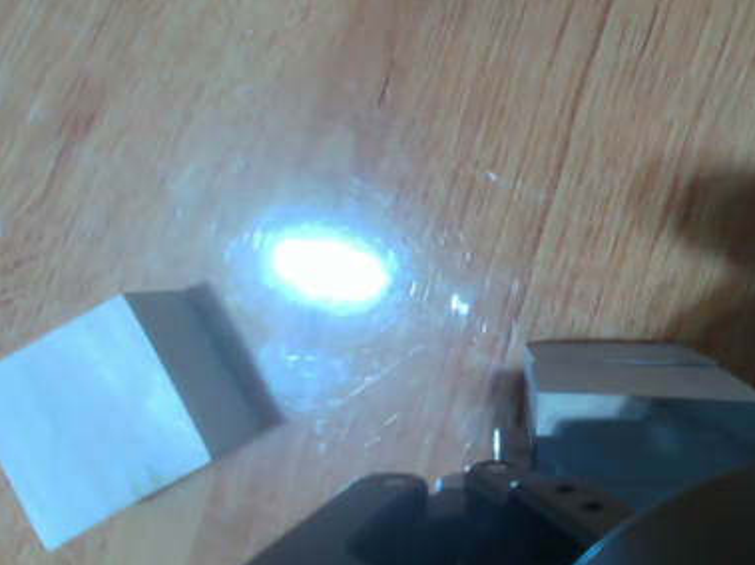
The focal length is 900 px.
Is the block @ (120,400) small enough across to fit a 3 centimeters opening? Answer yes or no.
No
What's the physical length of the block @ (120,400)? (in centimetres)
7.1 centimeters
